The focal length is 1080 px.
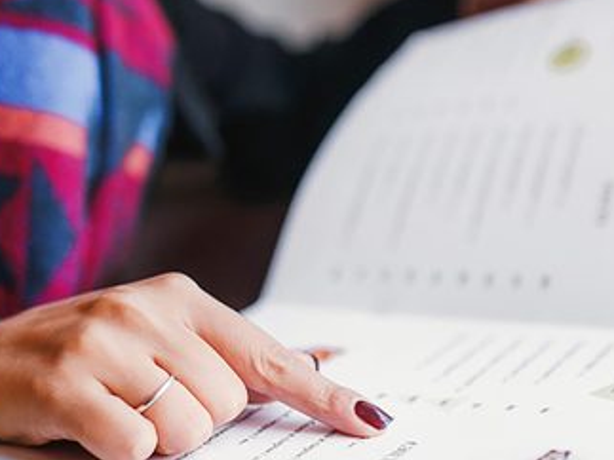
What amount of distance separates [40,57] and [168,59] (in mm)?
132

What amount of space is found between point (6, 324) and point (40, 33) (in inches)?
13.3

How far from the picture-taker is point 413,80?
2.29ft

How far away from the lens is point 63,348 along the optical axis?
1.33ft

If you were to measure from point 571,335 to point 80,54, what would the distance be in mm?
417

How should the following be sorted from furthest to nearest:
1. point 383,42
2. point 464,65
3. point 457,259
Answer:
1. point 383,42
2. point 464,65
3. point 457,259

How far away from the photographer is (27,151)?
0.71 metres

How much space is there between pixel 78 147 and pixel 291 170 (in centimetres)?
24

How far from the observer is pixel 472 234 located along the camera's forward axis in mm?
556

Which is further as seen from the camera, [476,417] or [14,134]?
[14,134]

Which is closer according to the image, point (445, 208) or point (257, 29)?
point (445, 208)

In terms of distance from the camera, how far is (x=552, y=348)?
0.45 metres

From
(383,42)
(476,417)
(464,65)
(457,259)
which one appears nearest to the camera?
(476,417)

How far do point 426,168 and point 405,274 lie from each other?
7cm

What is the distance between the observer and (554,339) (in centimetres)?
47

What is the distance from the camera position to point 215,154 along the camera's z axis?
0.92 metres

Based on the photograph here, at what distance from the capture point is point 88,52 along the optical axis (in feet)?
2.47

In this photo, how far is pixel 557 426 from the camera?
36 cm

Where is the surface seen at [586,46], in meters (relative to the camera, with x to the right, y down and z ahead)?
(0.16, -0.11, 0.61)

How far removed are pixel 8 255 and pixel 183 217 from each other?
0.25 metres

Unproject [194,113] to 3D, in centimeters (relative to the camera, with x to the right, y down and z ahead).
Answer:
(-9, -9, 89)

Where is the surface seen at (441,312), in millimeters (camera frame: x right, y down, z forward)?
(67, 41, 529)

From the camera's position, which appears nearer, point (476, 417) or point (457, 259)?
point (476, 417)
